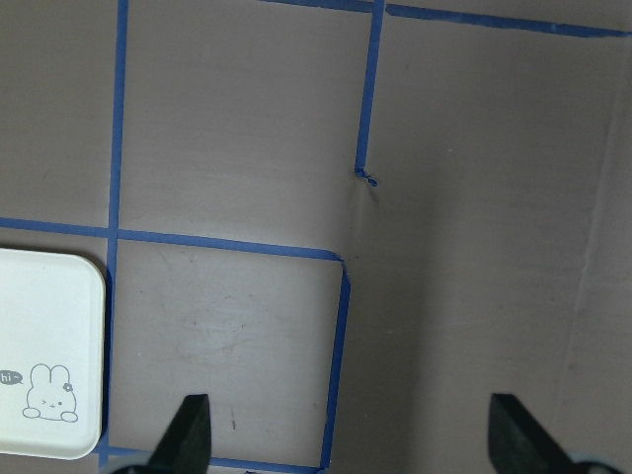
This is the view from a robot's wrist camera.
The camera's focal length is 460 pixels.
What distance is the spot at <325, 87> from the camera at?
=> around 44.1 centimeters
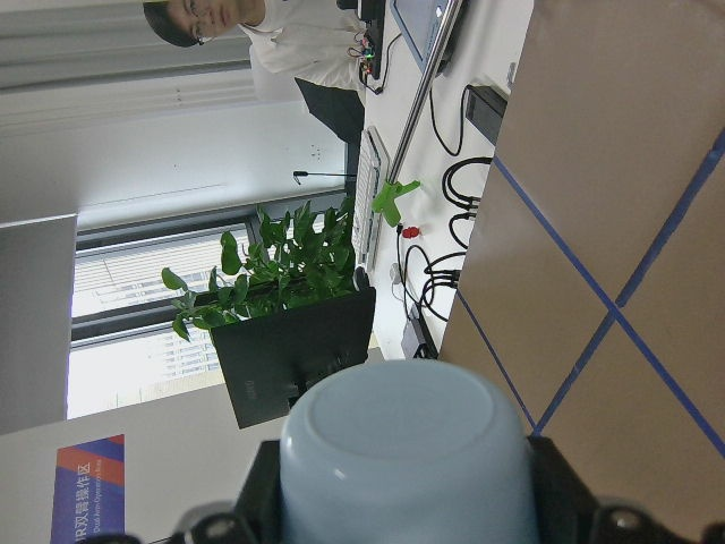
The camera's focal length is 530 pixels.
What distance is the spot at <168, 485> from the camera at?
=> around 232.3 centimeters
